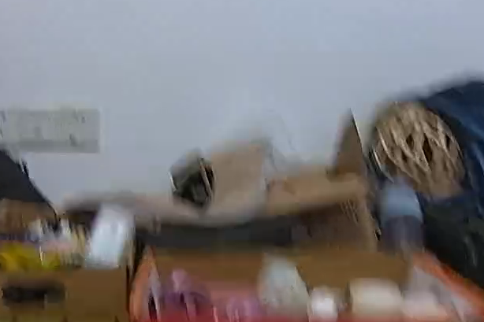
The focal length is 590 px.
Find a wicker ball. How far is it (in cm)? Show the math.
Pixel: (414, 144)
Edges: (372, 127), (464, 169)
Span in pixels = sqrt((464 - 372)^2 + (169 - 127)^2) = 101 px
True span: about 20.6 cm
Depth = focal length * true span / span in pixels = 590 * 20.6 / 101 = 120.3 cm
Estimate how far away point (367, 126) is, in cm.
125.0
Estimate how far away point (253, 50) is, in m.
1.198
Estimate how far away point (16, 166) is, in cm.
101.5
